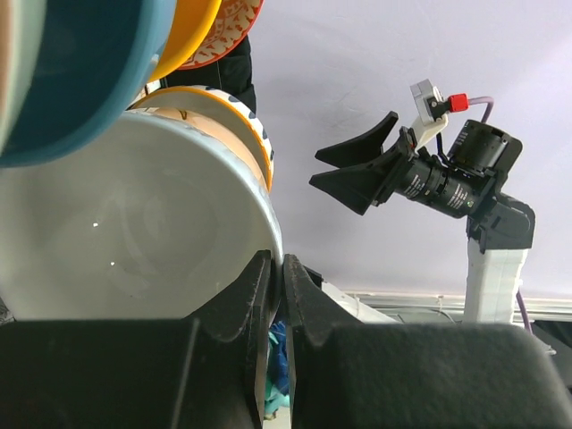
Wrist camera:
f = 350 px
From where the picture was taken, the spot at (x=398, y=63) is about 614 millimeters away.
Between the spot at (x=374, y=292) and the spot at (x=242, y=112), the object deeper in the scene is the spot at (x=374, y=292).
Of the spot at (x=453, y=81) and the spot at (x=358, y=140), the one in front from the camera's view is the spot at (x=358, y=140).
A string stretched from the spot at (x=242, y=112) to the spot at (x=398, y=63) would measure 502 millimeters.
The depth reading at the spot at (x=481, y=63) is 598 millimeters.
